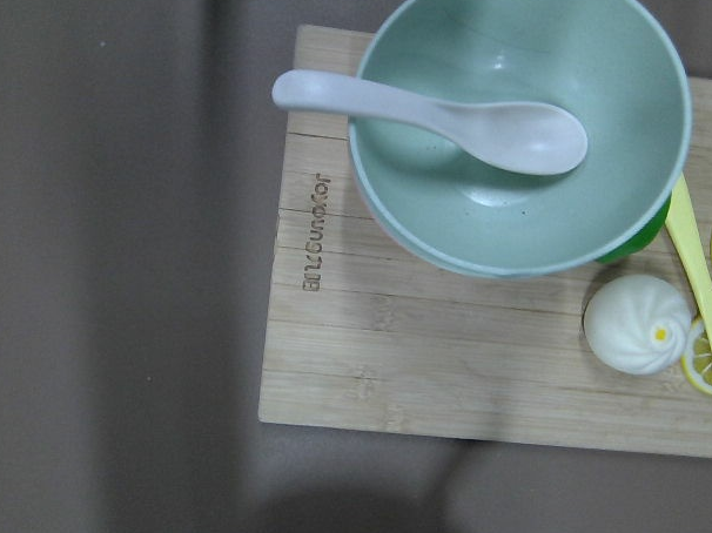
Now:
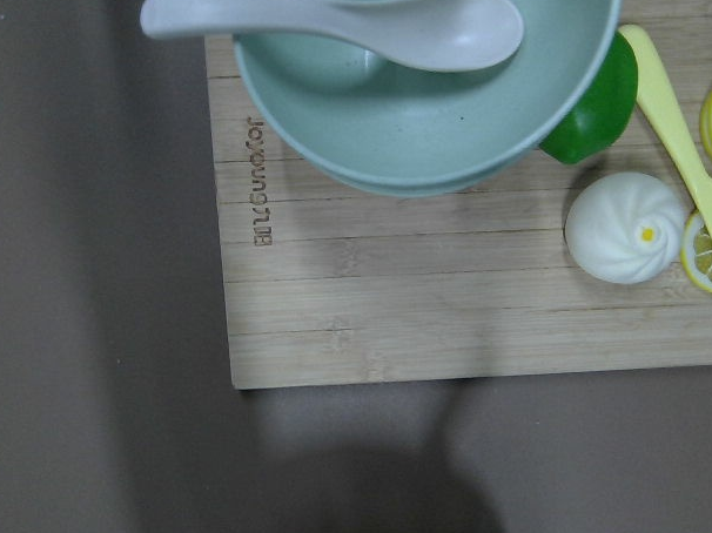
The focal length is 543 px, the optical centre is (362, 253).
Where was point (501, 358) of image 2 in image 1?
[509, 425]
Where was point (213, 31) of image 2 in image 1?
[334, 111]
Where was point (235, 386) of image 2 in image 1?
[261, 419]
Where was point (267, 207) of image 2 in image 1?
[320, 256]
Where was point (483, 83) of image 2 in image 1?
[546, 186]
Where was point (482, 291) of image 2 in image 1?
[502, 362]
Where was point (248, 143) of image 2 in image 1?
[313, 196]
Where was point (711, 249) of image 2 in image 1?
[708, 353]
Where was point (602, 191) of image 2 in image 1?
[623, 290]
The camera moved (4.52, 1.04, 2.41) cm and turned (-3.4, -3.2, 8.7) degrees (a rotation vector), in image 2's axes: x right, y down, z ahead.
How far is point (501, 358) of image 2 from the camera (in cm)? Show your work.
Same point in image 1: (509, 425)
Lens distortion: small
With the camera's turn undone = (509, 425) rotated by (3.4, 3.2, -8.7) degrees = (562, 367)
Shift in x = 562 - 501 = 61 px
Pixels from centre = 562 - 362 = 200 px
Depth = (focal length · move right - pixels from centre · move ahead) / shift = (543 · 4.52 - 200 · 2.41) / 61 = (2454.36 - 482) / 61 = 1972.36 / 61 = 32.3 cm
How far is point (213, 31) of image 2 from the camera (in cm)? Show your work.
Same point in image 1: (334, 111)
Lens distortion: small
With the camera's turn undone = (334, 111) rotated by (3.4, 3.2, -8.7) degrees = (340, 80)
Shift in x = 340 - 213 = 127 px
Pixels from centre = 340 - 362 = -22 px
Depth = (focal length · move right - pixels from centre · move ahead) / shift = (543 · 4.52 - (-22) · 2.41) / 127 = (2454.36 - (-53.02)) / 127 = 2507.38 / 127 = 19.7 cm
